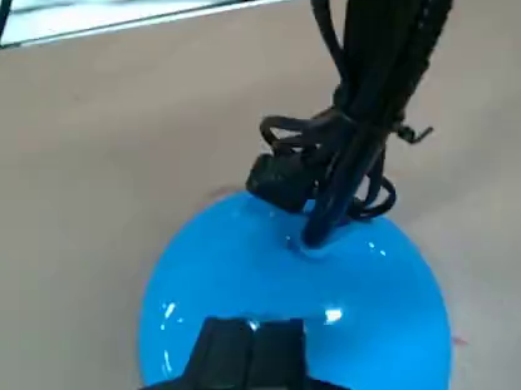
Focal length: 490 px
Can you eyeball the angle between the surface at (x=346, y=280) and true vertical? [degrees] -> approx. 79 degrees
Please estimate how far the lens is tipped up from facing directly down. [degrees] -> approx. 28 degrees
